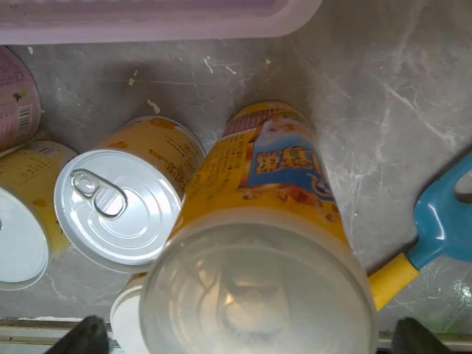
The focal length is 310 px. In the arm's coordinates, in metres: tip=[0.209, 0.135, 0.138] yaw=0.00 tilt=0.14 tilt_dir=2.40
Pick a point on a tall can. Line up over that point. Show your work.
Tall can: pixel (263, 309)
Spot straight below the gripper: (246, 333)
Gap right in the picture: about 0.005 m
Gap up in the picture: about 0.019 m
Picture right, in the arm's axes = (cos(yaw), sin(yaw)) = (cos(0.00), sin(0.00)) = (1.000, 0.000)
Picture up, in the arm's axes = (-sin(yaw), cos(yaw)) = (0.000, 1.000)
Move = gap right * picture right + gap up * picture up = 0.005 * (1.000, 0.000) + 0.019 * (0.000, 1.000) = (0.005, 0.019) m
Target = tip + move = (0.209, 0.135) + (0.005, 0.019) = (0.214, 0.154) m
Distance to move = sqrt(0.005^2 + 0.019^2) = 0.01965 m
Lined up before the move (within 0.02 m)? 0.01965 < 0.02, so yes
